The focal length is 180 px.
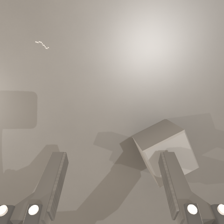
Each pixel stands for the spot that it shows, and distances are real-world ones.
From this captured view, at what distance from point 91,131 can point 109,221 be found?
92mm

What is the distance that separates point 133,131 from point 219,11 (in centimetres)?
12.0

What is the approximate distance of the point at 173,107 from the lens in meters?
0.154

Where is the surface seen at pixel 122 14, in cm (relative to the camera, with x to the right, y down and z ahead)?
(0.8, -7.3, 13.4)

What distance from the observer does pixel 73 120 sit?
146 mm

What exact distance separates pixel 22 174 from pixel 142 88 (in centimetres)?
12.2

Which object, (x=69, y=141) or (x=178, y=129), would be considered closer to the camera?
(x=178, y=129)

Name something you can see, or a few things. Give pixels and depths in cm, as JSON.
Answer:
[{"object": "cube", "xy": [163, 142], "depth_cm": 12.3}]

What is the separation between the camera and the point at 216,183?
6.94 inches

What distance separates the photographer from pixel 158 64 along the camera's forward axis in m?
0.145

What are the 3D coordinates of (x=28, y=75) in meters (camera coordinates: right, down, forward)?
(-0.062, -0.027, 0.134)

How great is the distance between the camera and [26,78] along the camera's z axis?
0.135m

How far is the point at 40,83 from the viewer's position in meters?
0.137

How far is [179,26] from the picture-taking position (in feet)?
0.461

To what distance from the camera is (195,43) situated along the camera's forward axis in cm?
14.5

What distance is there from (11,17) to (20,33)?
0.038 ft

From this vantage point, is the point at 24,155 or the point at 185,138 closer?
the point at 185,138
